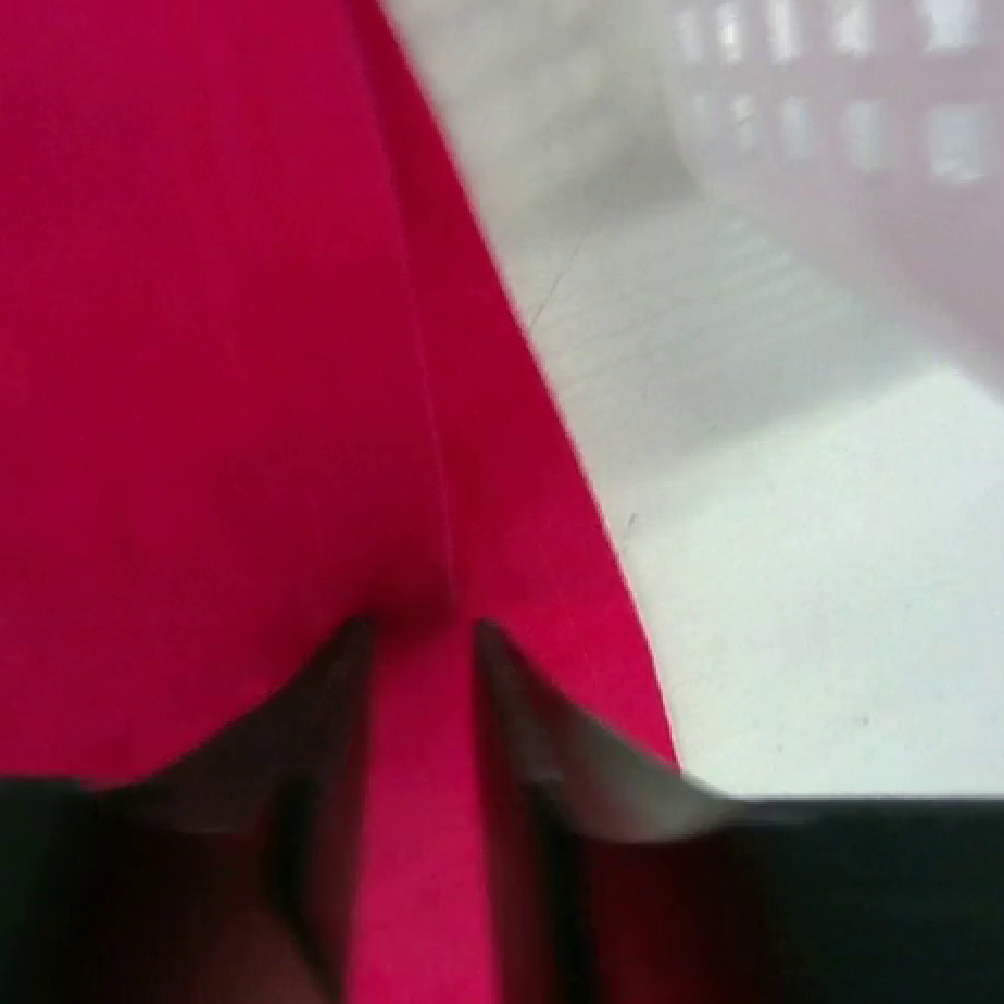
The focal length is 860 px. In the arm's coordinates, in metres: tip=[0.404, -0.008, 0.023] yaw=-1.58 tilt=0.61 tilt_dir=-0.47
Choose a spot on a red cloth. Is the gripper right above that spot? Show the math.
Red cloth: pixel (129, 379)
Spot straight below the gripper: (405, 615)
Gap right in the picture: about -0.044 m
Gap up in the picture: about 0.046 m
Picture right, in the arm's axes = (cos(yaw), sin(yaw)) = (cos(-1.58), sin(-1.58)) = (-0.009, -1.000)
Picture up, in the arm's axes = (-sin(yaw), cos(yaw)) = (1.000, -0.009)
Move = gap right * picture right + gap up * picture up = -0.044 * (-0.009, -1.000) + 0.046 * (1.000, -0.009) = (0.046, 0.044) m
Target = tip + move = (0.404, -0.008) + (0.046, 0.044) = (0.450, 0.036) m
Length of the move = sqrt(0.046^2 + 0.044^2) = 0.064 m
Lined up (within 0.02 m)? 0.064 >= 0.02, so no
